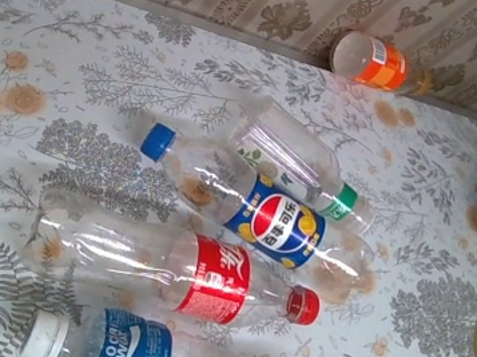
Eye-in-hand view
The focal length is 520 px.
What lateral correction lines the TCP up with the white cap @ 48,329? -> left by 10.1 cm
What lateral correction lines the TCP up with the green label @ 342,205? -> right by 12.8 cm
Please tell me how far I should go up or down in the tool frame to center on the white cap @ 48,329. -> down by 18.2 cm
